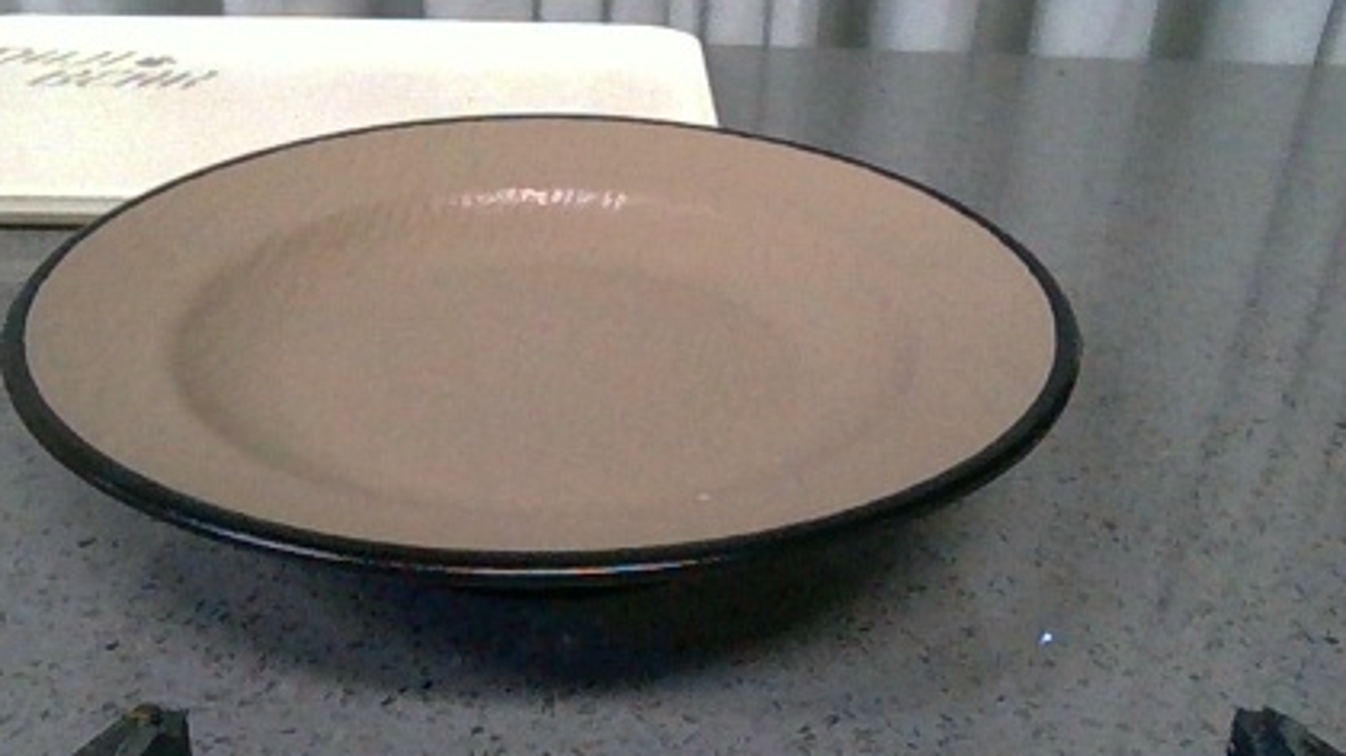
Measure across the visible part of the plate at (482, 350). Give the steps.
Real size ≈ 21.1 cm
Edge pixels: (4, 350), (1078, 350)
Apparent size = 1078 - 4 = 1074 px
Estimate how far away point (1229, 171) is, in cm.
51.6
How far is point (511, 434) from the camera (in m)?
0.29
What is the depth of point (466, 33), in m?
0.66
